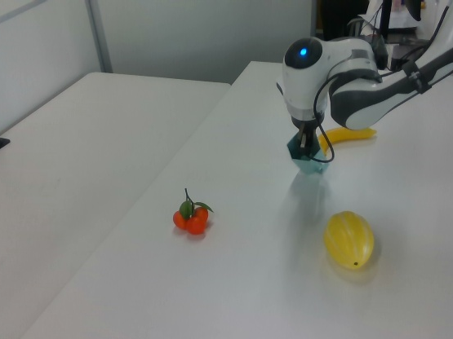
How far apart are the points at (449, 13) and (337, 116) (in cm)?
24.6
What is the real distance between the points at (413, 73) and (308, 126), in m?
0.28
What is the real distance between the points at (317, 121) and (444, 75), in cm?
29.0
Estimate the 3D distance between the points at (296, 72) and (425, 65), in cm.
22.0
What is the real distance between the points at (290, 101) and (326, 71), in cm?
10.8
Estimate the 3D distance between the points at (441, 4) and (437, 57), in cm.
9.1
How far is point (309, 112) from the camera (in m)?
1.02
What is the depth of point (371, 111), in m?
0.89
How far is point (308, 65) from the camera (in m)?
0.90
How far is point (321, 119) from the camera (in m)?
1.09
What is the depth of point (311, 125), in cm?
108.9
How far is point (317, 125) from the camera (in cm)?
109.5
